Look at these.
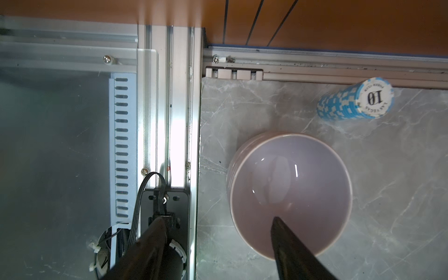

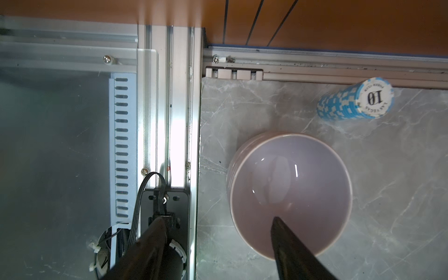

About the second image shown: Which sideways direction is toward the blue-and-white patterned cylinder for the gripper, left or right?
Right

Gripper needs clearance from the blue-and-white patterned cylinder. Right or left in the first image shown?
Left

